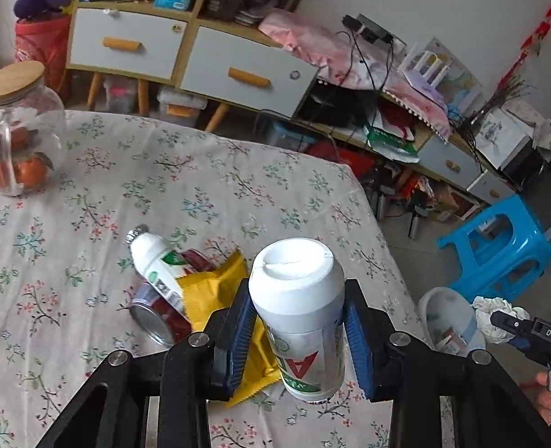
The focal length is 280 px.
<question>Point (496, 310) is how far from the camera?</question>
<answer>roughly 23.4 cm</answer>
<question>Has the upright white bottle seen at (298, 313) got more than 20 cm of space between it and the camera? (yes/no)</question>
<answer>no</answer>
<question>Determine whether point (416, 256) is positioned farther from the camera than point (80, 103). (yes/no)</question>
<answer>yes</answer>
